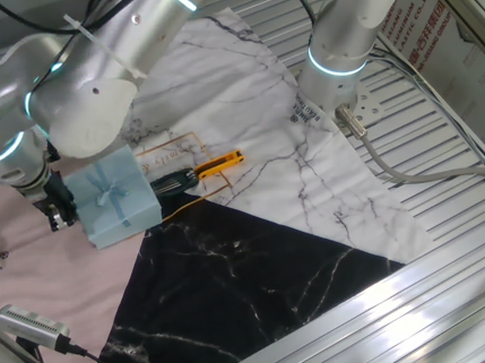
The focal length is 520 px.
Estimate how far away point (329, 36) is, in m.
1.014
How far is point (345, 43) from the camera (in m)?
1.007
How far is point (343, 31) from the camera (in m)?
0.985
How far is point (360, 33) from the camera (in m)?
0.981
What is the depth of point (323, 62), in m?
1.070
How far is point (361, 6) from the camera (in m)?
0.912
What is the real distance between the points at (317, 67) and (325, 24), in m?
0.104
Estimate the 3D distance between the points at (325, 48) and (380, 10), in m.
0.134
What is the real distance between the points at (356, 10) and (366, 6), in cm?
2.6
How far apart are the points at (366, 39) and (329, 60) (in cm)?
8.4
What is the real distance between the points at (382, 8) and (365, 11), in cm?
3.9
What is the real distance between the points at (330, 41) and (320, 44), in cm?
3.1
